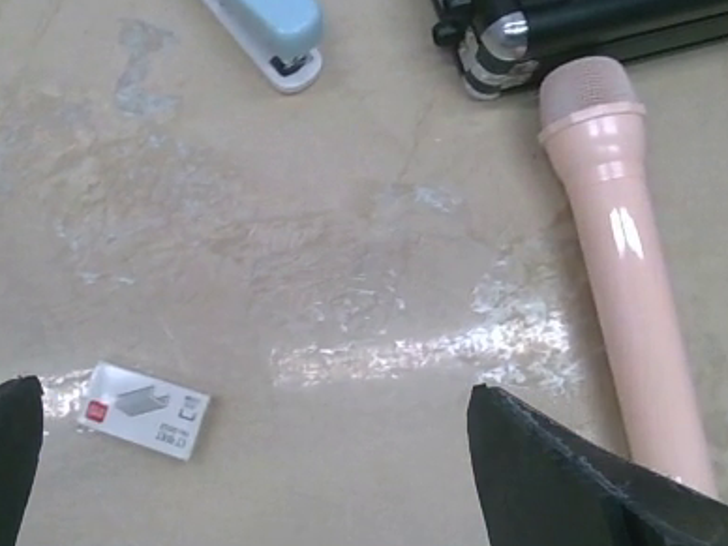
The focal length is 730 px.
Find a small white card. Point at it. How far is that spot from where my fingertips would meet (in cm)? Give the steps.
Where the fingertips would meet: pixel (254, 401), depth ≈ 14.8 cm
Small white card: pixel (143, 409), depth ≈ 32.3 cm
Forward = object depth − fingertip depth = 32.3 − 14.8 = 17.5 cm
Right of the fingertips ≈ -5.9 cm
Down from the fingertips ≈ 3.3 cm
Distance = √(forward² + right² + down²) = √(17.5² + (-5.9)² + 3.3²) = 18.8 cm
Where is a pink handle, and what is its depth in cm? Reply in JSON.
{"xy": [597, 143], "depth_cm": 33.5}
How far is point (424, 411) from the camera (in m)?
0.344
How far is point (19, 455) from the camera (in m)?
0.133
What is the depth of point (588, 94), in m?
0.337
